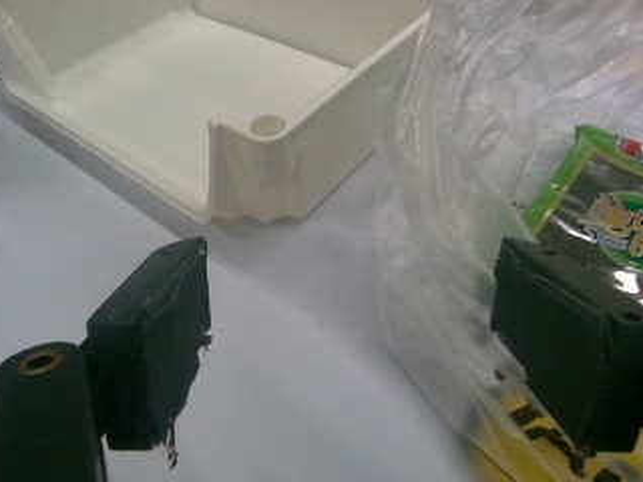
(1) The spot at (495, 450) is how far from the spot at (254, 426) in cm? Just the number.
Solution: 10.0
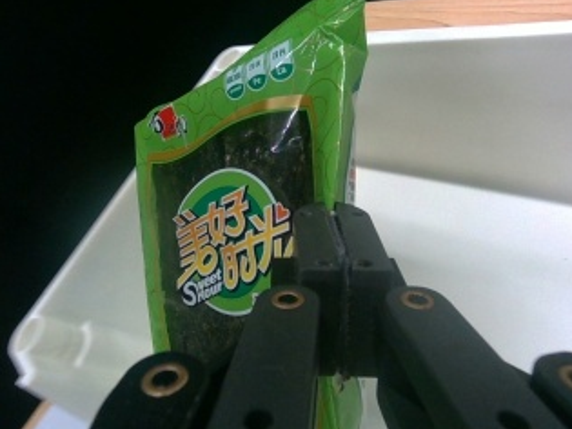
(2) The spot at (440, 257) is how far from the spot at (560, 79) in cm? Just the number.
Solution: 8.7
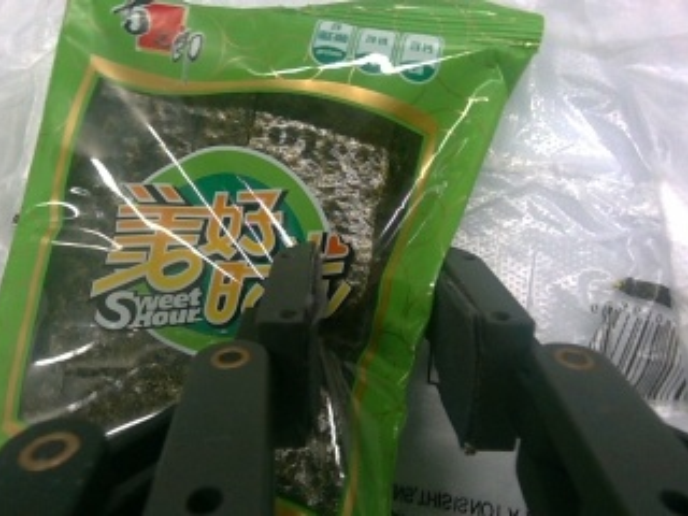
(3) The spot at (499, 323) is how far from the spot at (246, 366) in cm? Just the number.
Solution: 3.8
